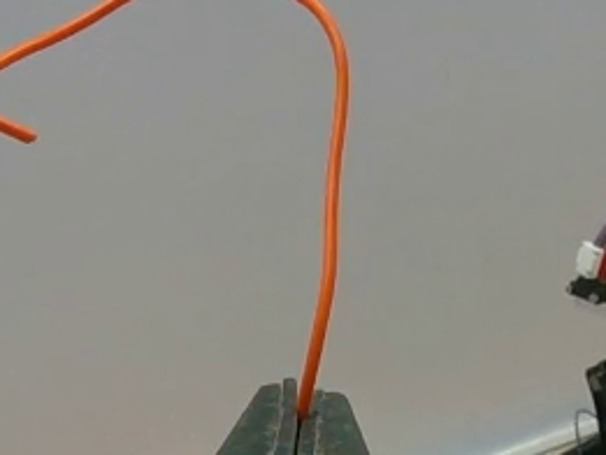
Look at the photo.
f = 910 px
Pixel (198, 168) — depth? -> About 647 mm
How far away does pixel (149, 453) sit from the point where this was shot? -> About 674 mm
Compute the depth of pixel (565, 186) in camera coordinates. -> About 755 mm
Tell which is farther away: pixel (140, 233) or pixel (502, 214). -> Pixel (502, 214)
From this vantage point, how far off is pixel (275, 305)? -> About 686 mm
